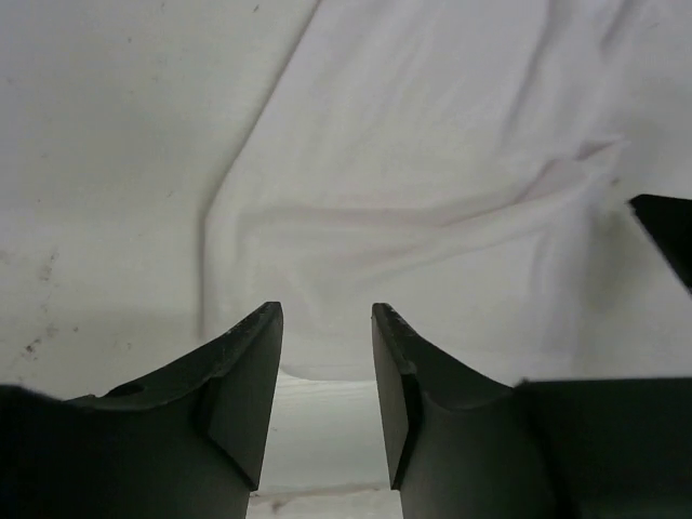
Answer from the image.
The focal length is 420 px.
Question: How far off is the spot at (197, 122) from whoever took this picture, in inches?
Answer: 10.3 inches, roughly.

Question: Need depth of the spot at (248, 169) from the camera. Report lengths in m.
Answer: It's roughly 0.275 meters from the lens.

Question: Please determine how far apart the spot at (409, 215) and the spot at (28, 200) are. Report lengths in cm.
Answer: Roughly 24.4 centimeters.

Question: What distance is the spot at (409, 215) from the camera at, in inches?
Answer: Approximately 12.5 inches.

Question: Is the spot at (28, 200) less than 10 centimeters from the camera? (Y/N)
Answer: N

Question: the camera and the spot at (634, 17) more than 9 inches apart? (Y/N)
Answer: Y

